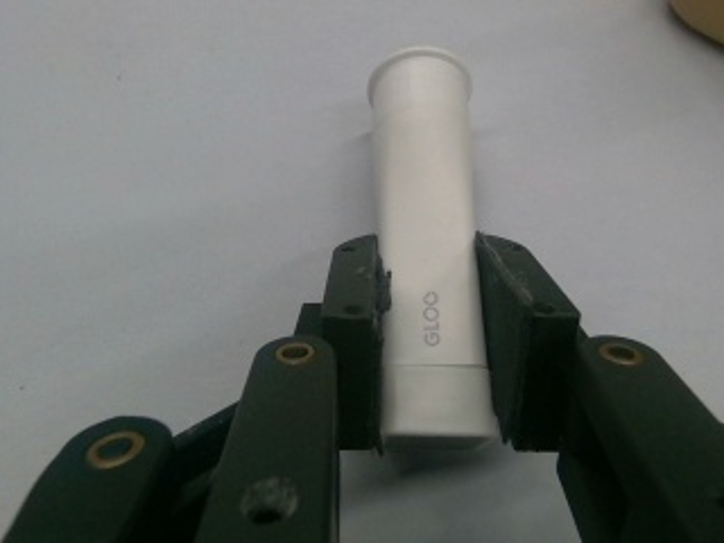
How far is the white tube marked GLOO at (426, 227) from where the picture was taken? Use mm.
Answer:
Maybe 87 millimeters.
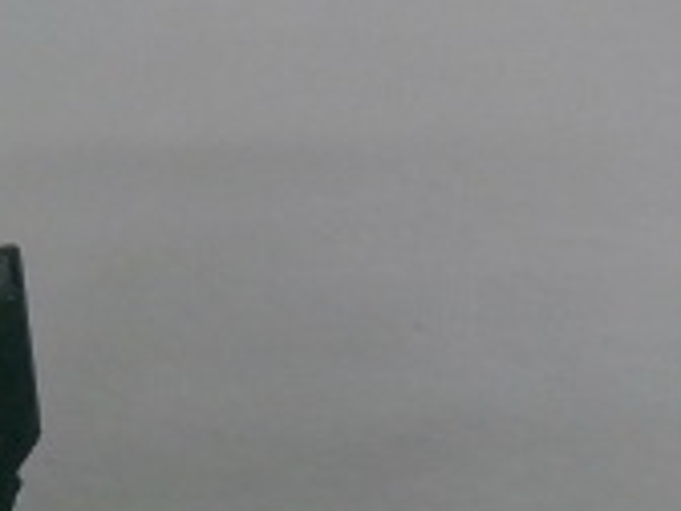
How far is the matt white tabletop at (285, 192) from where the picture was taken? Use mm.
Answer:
Maybe 167 millimeters.
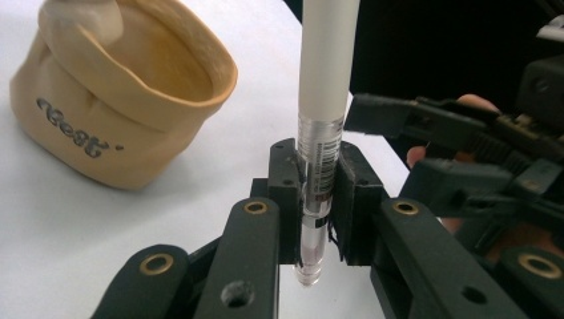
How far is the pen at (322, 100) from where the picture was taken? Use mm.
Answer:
Maybe 80 millimeters.
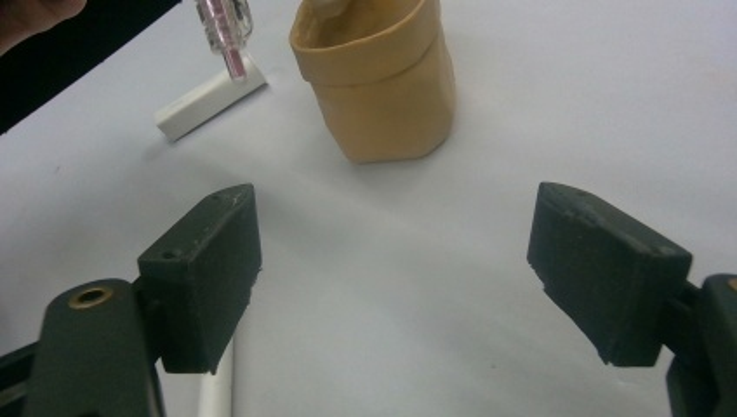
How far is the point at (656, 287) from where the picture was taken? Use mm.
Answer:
Maybe 67 millimeters.
